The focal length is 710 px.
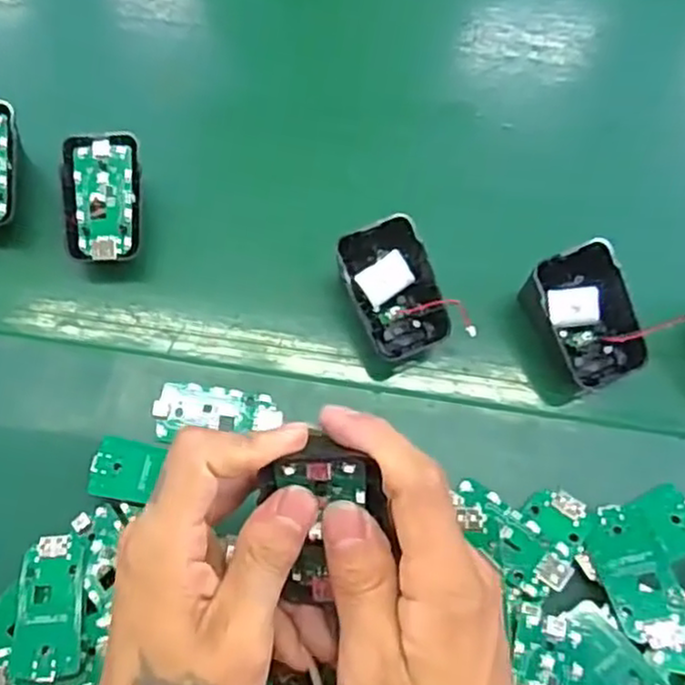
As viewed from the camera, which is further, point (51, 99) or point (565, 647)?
point (51, 99)

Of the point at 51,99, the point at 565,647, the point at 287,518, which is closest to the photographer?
the point at 287,518

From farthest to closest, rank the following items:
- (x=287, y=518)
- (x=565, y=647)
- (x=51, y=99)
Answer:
(x=51, y=99)
(x=565, y=647)
(x=287, y=518)

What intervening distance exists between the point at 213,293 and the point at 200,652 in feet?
1.143

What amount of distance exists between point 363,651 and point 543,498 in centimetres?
15.5

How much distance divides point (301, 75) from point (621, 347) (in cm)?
31.6

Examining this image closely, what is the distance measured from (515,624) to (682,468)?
12.1 cm

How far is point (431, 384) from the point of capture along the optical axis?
0.385 m

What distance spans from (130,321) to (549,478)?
235mm

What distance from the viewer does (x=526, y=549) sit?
1.110 feet

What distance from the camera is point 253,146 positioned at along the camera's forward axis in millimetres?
546

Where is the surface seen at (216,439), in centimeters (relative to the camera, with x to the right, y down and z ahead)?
(-4.4, 3.3, 23.1)

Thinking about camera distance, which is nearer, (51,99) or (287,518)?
(287,518)

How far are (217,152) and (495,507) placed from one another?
0.338m

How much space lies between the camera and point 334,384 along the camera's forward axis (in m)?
0.373

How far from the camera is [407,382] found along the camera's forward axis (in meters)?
0.386

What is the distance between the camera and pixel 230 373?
1.213 ft

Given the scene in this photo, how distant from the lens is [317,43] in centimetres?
54.7

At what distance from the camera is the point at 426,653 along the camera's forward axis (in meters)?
0.230

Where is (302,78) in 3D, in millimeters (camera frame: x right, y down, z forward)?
(-35, -199, 548)

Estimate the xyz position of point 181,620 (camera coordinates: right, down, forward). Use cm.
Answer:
(-5.4, 9.2, 22.2)

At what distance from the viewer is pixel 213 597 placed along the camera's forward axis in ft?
0.777
